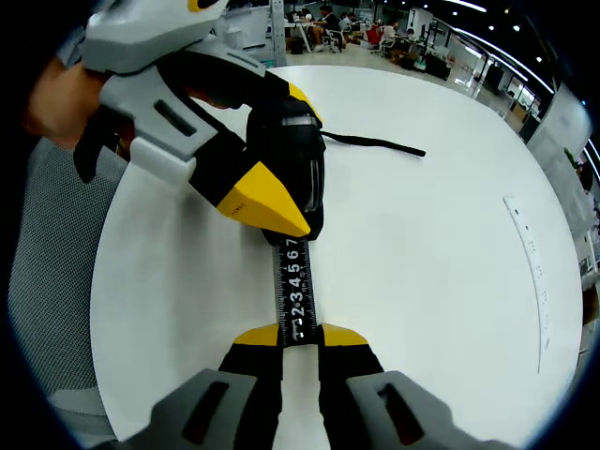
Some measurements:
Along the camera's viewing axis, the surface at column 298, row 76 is 32 centimetres out.
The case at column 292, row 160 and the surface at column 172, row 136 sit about 6 centimetres from each other.
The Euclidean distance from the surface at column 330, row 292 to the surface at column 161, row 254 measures 15 centimetres.
